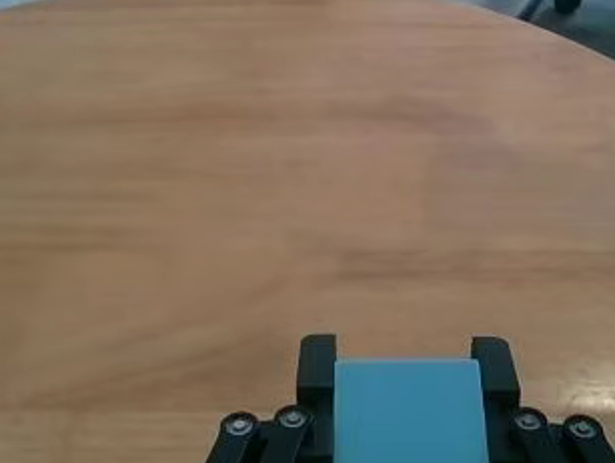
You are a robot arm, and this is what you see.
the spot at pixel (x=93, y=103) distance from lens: 42 cm
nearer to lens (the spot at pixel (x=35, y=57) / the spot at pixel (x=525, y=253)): The spot at pixel (x=525, y=253)
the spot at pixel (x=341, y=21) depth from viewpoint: 46 cm
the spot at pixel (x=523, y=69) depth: 41 cm
